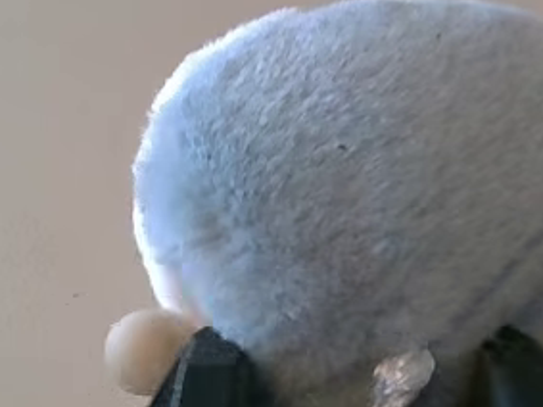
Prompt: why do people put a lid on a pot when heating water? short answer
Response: it boils faster

Prompt: What's the distance between the grey plush toy seen at (x=373, y=183) and point (x=390, y=202)?
Response: 0.003 metres.

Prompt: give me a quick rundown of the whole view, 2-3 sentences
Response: A big, fuzzy grey item fills most of the frame, very close to the camera, with bright light along its left edge. Dark gripper tips show at the bottom, with a small round beige thing by the left one and a shiny crinkled bit between them. The background is a plain beige surface.

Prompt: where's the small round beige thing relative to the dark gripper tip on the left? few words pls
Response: right beside it, on its left

Prompt: Find the distance between the grey plush toy seen at (x=373, y=183) and the camera.
Response: 0.103 metres.

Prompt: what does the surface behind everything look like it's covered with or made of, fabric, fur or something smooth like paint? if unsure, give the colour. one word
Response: beige

